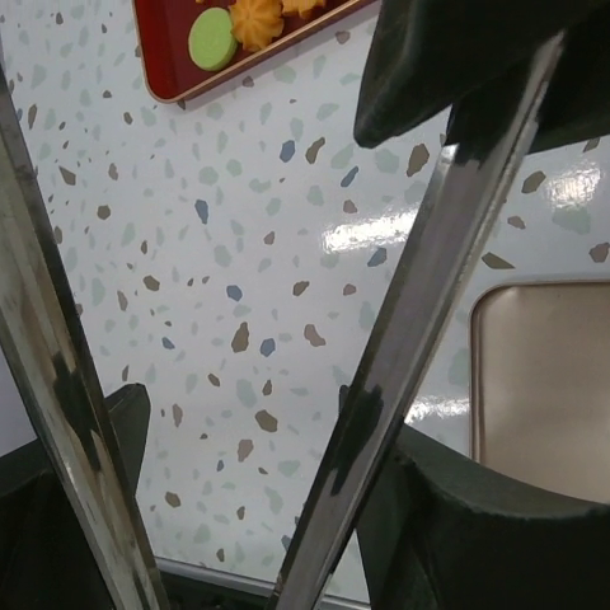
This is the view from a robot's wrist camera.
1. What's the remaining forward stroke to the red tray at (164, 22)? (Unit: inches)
about 14.6 in
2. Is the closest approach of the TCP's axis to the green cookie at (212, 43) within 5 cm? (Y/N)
Y
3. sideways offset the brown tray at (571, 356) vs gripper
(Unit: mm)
right by 173 mm
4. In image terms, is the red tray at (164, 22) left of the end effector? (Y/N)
Y
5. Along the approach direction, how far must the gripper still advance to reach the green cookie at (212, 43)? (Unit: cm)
about 31.8 cm
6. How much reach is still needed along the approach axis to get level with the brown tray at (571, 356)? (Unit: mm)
about 77 mm
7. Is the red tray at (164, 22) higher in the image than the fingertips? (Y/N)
Y
